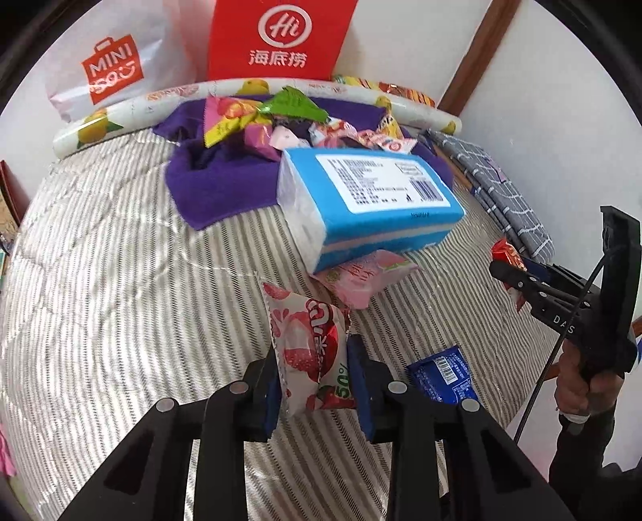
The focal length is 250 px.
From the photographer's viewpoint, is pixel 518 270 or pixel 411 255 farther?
pixel 411 255

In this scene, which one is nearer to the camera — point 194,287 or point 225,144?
point 194,287

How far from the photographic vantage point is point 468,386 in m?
0.15

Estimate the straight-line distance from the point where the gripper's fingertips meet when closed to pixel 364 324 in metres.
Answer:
0.06

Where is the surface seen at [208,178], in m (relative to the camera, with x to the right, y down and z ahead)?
(-0.085, -0.079, 0.170)

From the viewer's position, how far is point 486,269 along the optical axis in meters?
0.26

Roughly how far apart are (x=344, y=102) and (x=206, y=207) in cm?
32.6

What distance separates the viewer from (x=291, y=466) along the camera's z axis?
0.390 feet

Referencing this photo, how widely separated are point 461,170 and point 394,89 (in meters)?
0.30

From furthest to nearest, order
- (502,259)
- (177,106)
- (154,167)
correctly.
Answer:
1. (177,106)
2. (154,167)
3. (502,259)

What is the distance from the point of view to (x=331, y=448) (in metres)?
0.13

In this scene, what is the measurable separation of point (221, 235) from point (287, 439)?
0.16m

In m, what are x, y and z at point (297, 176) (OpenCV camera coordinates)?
(-0.013, -0.073, 0.164)

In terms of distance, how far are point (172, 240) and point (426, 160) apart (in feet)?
1.10

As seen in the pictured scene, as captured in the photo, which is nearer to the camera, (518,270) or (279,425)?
(279,425)

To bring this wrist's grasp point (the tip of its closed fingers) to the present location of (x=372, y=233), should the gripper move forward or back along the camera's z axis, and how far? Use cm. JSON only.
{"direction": "forward", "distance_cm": 3.9}

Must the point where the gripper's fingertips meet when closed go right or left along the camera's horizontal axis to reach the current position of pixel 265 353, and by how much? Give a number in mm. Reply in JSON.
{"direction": "left", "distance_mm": 33}

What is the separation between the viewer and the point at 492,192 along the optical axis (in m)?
0.32

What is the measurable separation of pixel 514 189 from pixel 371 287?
1.769 feet

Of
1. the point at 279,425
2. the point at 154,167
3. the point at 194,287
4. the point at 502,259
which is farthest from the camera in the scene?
the point at 154,167

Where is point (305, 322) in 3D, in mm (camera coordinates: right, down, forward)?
(-5, 19, 109)

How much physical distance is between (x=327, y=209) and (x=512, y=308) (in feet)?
0.88

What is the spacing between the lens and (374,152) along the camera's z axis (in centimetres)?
20.3

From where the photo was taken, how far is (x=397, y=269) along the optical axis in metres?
0.17

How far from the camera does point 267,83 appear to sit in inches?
11.02

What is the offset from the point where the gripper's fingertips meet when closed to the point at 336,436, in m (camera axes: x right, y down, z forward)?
(0.013, 0.066, 0.004)

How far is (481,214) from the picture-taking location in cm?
33.0
